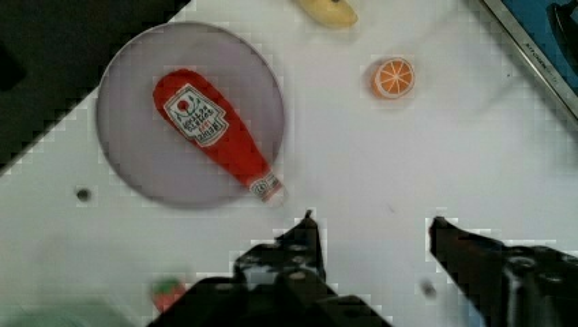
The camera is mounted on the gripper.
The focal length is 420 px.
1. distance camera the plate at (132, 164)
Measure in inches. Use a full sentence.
The plate at (132, 164) sits 21.7 inches from the camera.
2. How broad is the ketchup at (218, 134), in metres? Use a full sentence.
A grasp on the ketchup at (218, 134) requires a jaw opening of about 0.058 metres.
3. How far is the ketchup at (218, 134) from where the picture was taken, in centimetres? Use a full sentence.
The distance from the camera to the ketchup at (218, 134) is 50.6 centimetres.
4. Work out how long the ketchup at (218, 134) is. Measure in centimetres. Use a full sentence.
The longest measurement of the ketchup at (218, 134) is around 20.4 centimetres.
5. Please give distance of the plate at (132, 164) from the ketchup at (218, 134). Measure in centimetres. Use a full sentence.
The ketchup at (218, 134) lies at a distance from the plate at (132, 164) of about 13.3 centimetres.
